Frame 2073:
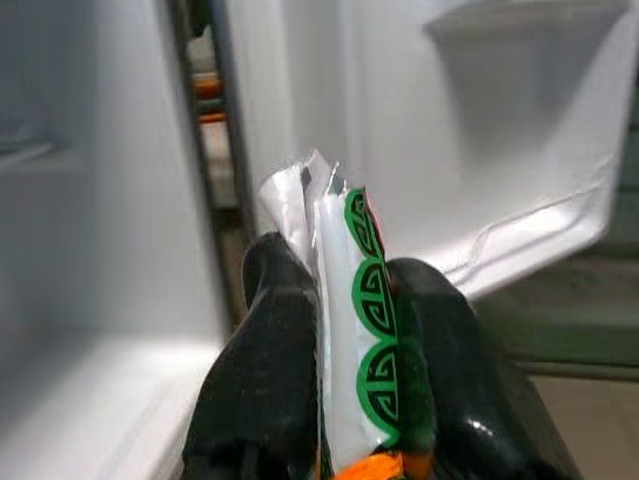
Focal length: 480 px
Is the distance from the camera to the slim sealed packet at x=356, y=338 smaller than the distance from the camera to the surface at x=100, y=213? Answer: Yes
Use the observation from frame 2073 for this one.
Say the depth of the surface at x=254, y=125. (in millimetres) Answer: Around 280 mm.
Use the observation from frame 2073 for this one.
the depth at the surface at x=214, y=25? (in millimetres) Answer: The surface at x=214, y=25 sits about 263 mm away.
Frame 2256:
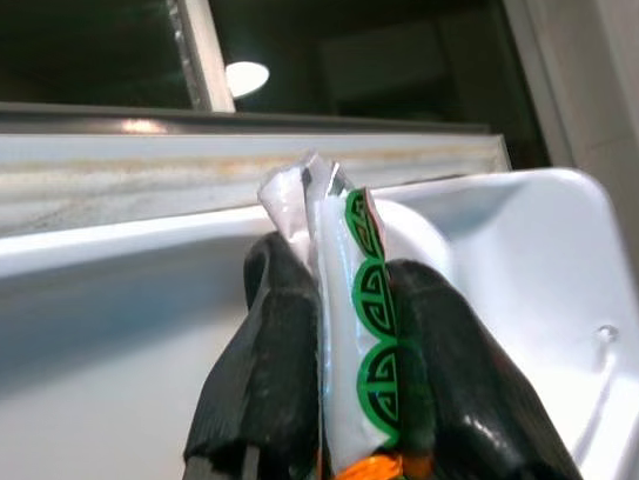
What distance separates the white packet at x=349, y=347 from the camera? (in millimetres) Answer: 72 mm or so.
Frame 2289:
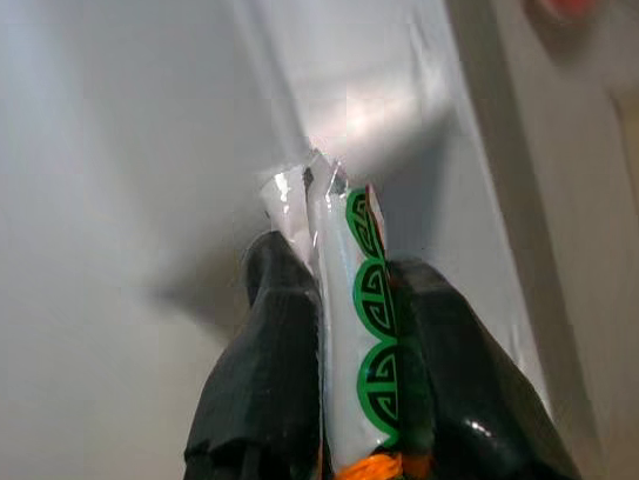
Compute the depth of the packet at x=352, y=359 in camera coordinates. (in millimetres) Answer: About 73 mm from the camera.
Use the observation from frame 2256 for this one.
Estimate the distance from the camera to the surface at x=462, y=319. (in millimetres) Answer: 69 mm or so.
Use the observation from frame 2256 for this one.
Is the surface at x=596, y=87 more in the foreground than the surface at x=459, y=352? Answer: No
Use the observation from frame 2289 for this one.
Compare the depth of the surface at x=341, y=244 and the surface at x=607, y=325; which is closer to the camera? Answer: The surface at x=341, y=244, it seems.
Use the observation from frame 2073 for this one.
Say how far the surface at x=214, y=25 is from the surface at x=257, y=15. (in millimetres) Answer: Around 25 mm, point to point.
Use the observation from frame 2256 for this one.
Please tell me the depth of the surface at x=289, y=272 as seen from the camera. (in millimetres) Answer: It's roughly 80 mm from the lens.
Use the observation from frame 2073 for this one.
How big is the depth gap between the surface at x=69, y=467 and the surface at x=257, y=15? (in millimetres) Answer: By about 70 mm.
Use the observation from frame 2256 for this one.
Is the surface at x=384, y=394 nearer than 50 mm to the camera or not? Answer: No
